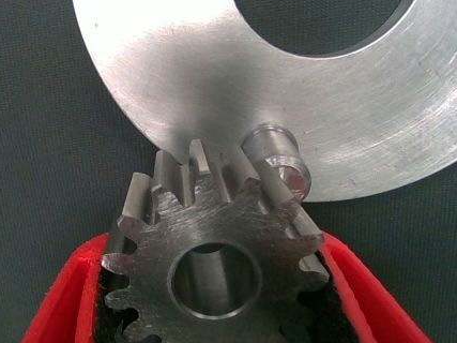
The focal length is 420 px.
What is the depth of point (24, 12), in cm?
12.2
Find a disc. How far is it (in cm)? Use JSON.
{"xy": [379, 113], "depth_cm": 11.7}
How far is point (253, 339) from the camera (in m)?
0.078
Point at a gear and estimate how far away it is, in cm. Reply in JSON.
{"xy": [186, 222], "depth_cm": 7.2}
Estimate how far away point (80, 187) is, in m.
0.138
